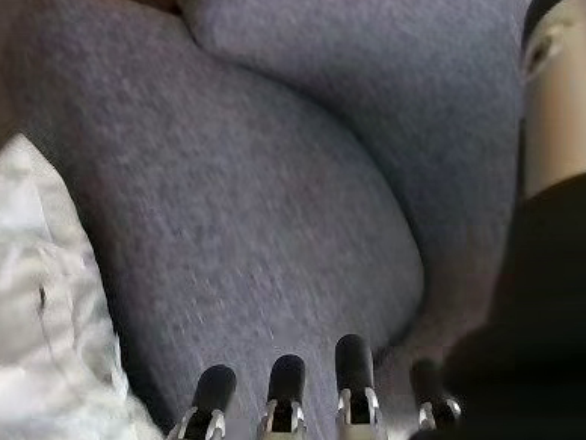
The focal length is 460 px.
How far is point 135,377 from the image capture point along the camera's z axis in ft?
1.16

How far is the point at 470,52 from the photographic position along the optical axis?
0.71 meters

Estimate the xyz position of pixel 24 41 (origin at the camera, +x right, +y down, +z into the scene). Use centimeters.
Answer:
(-25.1, -16.6, 46.0)

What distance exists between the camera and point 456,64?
71.7 centimetres

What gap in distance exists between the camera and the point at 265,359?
0.35 metres

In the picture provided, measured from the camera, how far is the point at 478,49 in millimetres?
703

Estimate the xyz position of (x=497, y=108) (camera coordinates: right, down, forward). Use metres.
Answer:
(0.306, -0.166, 0.696)

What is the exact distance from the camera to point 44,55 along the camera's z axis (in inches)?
17.21

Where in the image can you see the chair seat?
(246, 235)

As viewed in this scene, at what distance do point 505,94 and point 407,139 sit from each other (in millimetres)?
156

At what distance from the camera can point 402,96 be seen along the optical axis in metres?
0.76

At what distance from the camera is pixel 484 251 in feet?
1.90
